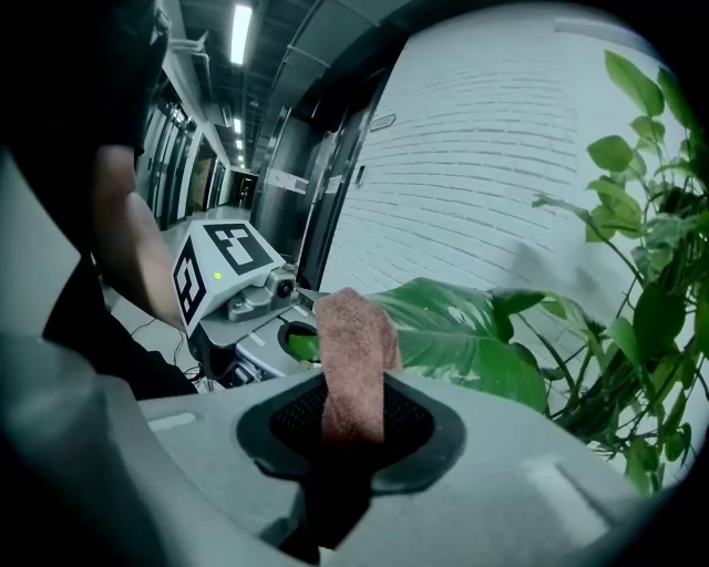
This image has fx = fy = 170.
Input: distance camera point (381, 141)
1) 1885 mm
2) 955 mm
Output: 2
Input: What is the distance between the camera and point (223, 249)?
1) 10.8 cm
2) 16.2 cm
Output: 1
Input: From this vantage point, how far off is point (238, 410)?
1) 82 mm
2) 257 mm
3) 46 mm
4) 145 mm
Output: 3
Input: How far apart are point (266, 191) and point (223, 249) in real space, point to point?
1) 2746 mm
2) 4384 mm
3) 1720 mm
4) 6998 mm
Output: 1
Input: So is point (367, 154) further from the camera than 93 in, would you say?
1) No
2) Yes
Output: 1
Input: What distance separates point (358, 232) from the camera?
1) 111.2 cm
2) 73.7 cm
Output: 1
